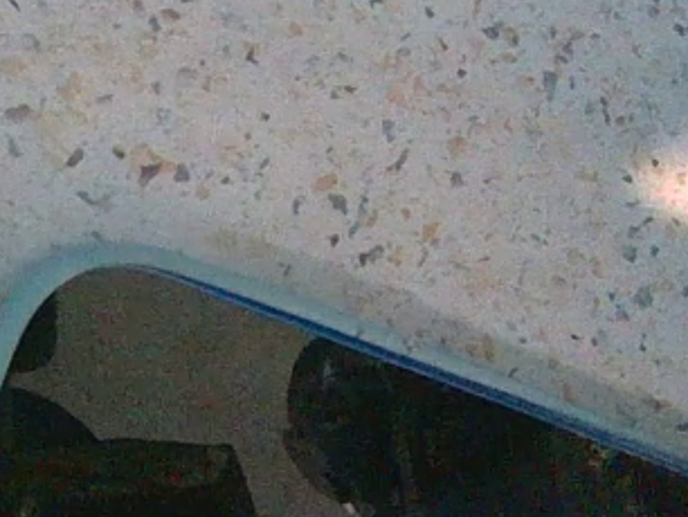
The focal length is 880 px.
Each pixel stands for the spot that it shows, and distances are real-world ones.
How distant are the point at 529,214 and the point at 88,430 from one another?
7.0 cm

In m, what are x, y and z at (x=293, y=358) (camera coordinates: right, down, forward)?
(-0.006, 0.012, 0.108)

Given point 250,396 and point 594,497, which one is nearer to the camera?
point 250,396

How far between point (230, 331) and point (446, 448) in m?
0.035

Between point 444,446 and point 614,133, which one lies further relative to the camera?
point 614,133

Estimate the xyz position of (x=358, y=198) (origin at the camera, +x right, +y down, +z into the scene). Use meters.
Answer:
(0.002, -0.008, 0.117)

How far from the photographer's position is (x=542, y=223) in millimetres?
132

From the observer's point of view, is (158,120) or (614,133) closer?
(158,120)

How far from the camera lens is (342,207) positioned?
116mm

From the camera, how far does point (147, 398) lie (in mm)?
99

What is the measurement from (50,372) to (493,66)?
0.248 feet

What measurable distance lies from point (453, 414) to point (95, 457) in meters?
0.048

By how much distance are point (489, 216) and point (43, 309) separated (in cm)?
6.4

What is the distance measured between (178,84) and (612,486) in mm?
84

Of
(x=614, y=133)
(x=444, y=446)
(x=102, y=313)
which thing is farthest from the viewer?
(x=614, y=133)

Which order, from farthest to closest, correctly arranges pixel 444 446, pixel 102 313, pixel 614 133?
1. pixel 614 133
2. pixel 444 446
3. pixel 102 313

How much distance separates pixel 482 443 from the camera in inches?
4.80

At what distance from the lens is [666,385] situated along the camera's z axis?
0.469 feet

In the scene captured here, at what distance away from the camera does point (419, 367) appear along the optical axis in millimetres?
118

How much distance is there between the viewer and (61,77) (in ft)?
0.321

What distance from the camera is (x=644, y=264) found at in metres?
0.142

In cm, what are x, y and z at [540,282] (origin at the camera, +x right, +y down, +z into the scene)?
(2.8, 0.3, 13.2)

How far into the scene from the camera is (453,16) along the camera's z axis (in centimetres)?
12.6
